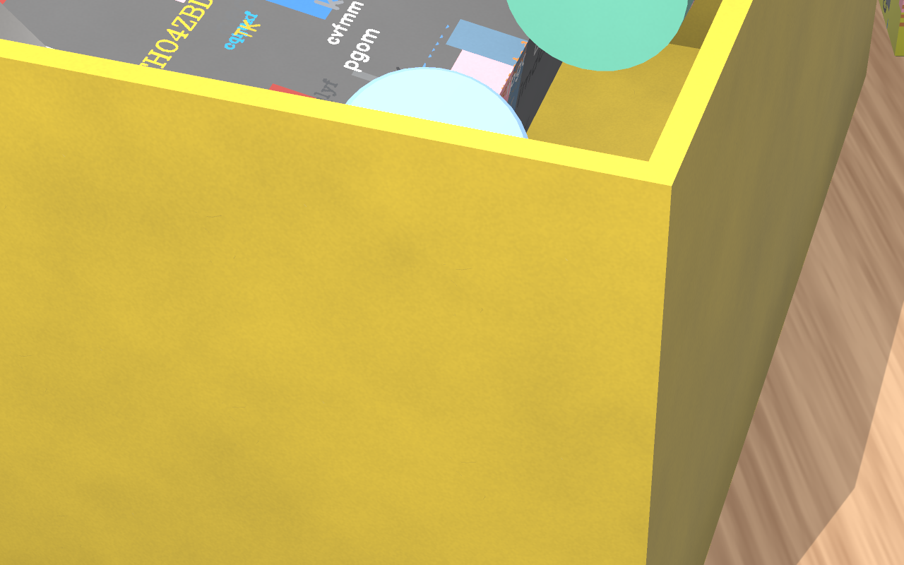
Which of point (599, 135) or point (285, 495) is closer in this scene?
point (285, 495)

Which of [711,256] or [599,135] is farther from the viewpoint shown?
[599,135]

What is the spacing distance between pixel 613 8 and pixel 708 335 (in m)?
0.116

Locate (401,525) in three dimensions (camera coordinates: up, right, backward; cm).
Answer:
(-5.1, -1.1, -39.4)

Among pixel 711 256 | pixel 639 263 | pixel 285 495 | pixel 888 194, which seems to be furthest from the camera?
pixel 888 194

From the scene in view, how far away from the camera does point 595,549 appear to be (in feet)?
1.240

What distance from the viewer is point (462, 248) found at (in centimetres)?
33.9

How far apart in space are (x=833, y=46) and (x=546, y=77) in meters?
0.091

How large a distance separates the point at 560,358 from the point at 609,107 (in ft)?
0.935

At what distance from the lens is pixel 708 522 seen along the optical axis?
0.465 m

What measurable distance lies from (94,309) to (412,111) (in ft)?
0.278

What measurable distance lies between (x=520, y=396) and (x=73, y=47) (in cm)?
18.6

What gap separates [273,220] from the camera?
351 millimetres

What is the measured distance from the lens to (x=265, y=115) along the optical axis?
33.5 cm

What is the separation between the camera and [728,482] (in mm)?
489

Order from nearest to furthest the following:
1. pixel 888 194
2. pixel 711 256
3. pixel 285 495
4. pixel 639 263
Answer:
pixel 639 263, pixel 711 256, pixel 285 495, pixel 888 194

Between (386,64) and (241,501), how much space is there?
0.454 feet

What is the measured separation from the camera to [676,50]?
64.7 cm

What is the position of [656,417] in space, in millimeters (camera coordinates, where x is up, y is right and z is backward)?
(-25, 38, -350)

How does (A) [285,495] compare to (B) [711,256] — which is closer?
(B) [711,256]

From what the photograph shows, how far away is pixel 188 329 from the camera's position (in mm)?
379

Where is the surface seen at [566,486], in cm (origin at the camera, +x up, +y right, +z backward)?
(-4.0, 2.3, -36.9)

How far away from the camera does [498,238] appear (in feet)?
1.098
